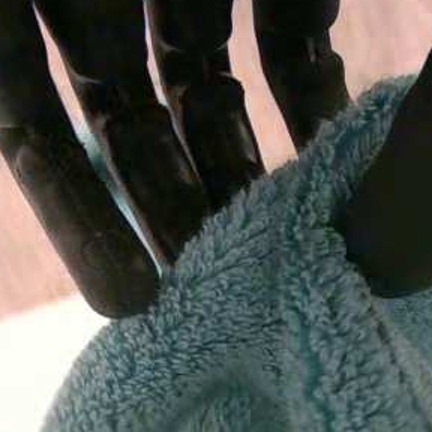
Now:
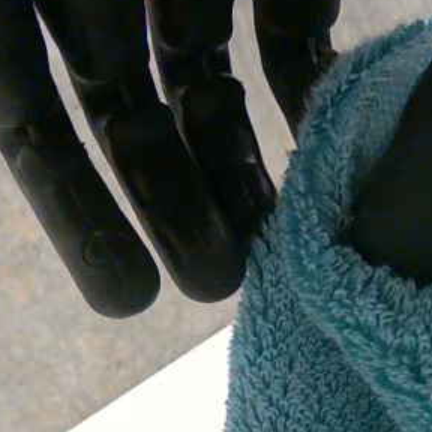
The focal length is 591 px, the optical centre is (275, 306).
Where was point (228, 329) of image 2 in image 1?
hidden
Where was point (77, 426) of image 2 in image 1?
[47, 309]
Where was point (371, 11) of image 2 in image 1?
[388, 23]
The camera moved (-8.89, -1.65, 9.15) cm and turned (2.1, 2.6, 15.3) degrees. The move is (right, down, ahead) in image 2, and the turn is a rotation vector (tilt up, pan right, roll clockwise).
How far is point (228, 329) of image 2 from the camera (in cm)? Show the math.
In image 1: hidden, so can't triangulate
Estimated depth: about 61.8 cm
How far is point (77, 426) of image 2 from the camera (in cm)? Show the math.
In image 1: (47, 309)
Lens distortion: small
With the camera's turn undone = (47, 309) rotated by (-2.1, -2.6, -15.3) degrees = (27, 396)
Parallax in x = 27 - 77 = -50 px
Pixels from centre = 27 - 275 = -248 px
Depth = (focal length * move right - pixels from centre * move ahead) / parallax = (591 * (-8.89) - (-248) * 9.15) / (-50) = (-5253.99 - (-2269.2)) / (-50) = -2984.79 / (-50) = 59.7 cm
